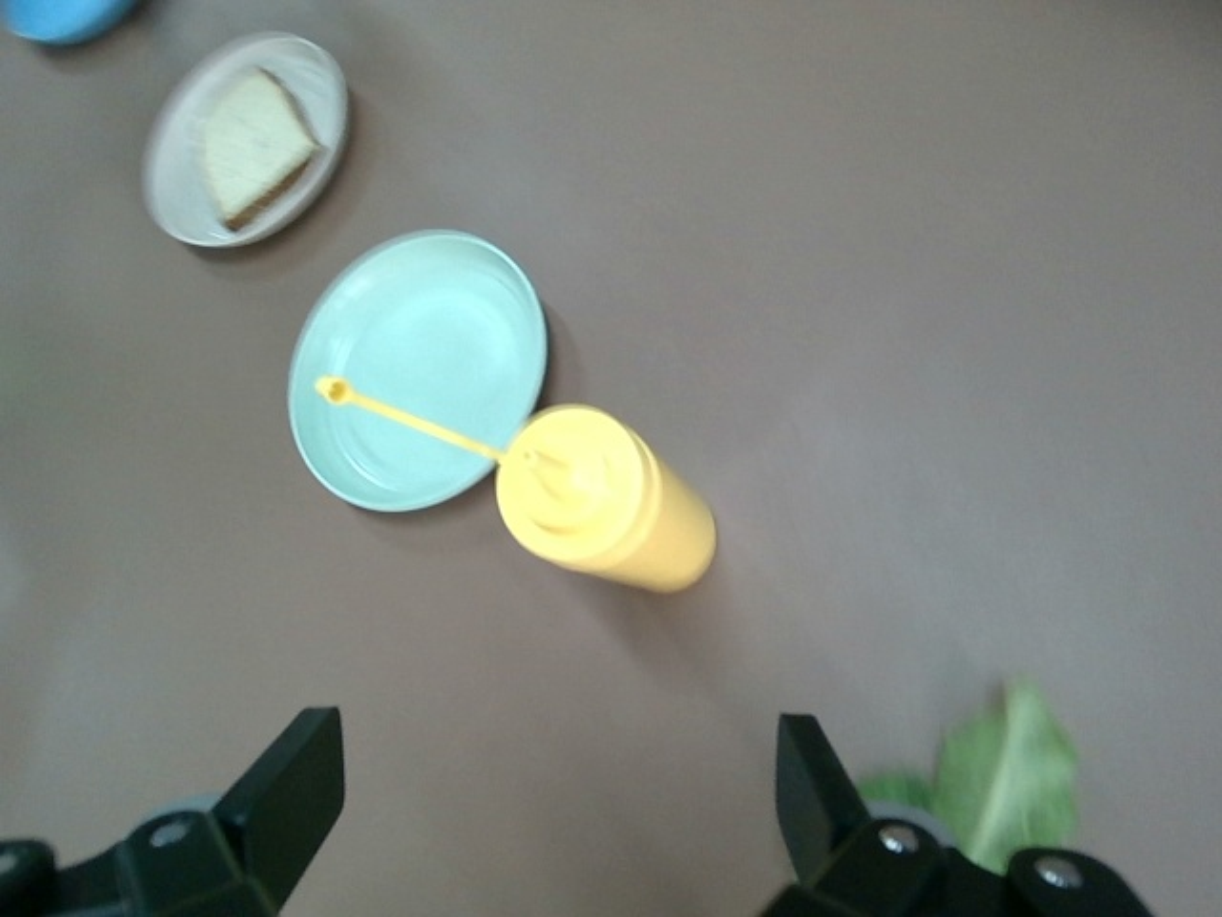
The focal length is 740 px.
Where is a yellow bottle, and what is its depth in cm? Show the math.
Location: (587, 497)
Endpoints: (567, 568), (647, 447)
Apparent span = sqrt((647 - 567)**2 + (568 - 447)**2) = 145 px
Real span ~ 5.6 cm
Depth = focal length * real span / apparent span = 740 * 5.6 / 145 = 28.6 cm
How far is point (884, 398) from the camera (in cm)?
42.2
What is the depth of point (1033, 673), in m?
0.367
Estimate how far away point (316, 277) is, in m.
0.585
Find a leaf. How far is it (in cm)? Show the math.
Location: (1007, 765)
Endpoints: (952, 829), (1067, 741)
Apparent span = sqrt((1067 - 952)**2 + (829 - 741)**2) = 145 px
Real span ~ 7.1 cm
Depth = focal length * real span / apparent span = 740 * 7.1 / 145 = 36.2 cm
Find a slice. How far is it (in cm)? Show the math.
Location: (260, 144)
Endpoints: (206, 182), (296, 105)
Apparent span = sqrt((296 - 206)**2 + (182 - 105)**2) = 118 px
Real span ~ 10.2 cm
Depth = focal length * real span / apparent span = 740 * 10.2 / 118 = 64.0 cm
